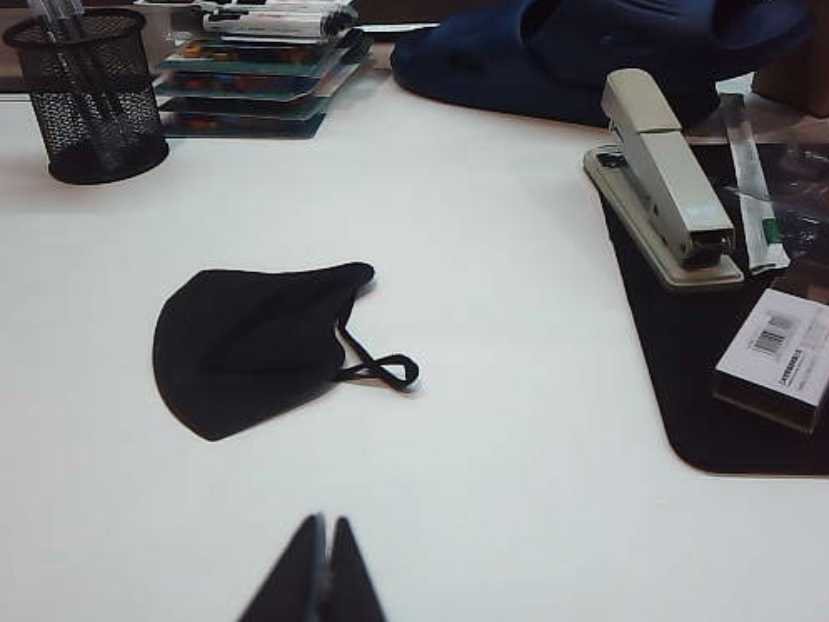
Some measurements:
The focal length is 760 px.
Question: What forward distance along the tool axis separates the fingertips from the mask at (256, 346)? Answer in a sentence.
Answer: To be level with the mask at (256, 346), the gripper must still advance 21.6 centimetres.

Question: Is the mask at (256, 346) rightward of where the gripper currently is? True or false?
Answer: False.

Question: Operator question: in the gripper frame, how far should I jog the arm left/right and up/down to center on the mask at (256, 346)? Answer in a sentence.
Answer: To center the mask at (256, 346) on the tool axis, the gripper moves 6.2 centimetres left and 14.8 centimetres down.

